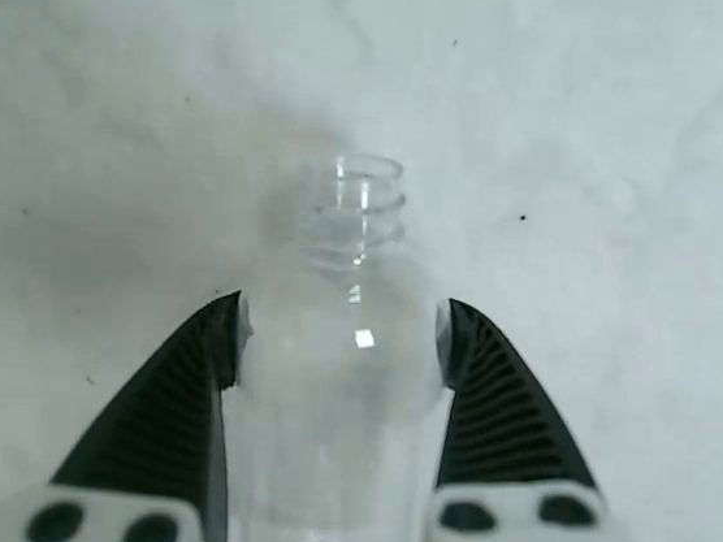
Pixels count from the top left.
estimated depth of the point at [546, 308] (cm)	14
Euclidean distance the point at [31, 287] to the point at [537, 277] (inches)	5
